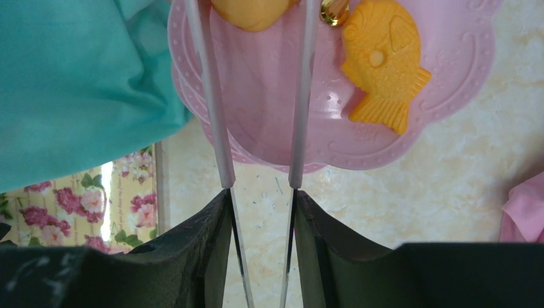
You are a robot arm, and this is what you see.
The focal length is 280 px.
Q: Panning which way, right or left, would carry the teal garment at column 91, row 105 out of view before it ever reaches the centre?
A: right
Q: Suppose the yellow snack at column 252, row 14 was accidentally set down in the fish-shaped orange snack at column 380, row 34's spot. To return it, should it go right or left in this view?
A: left
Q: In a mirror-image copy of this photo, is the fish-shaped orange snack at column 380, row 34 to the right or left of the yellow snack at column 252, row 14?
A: left
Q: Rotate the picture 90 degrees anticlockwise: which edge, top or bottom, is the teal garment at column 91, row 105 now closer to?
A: bottom
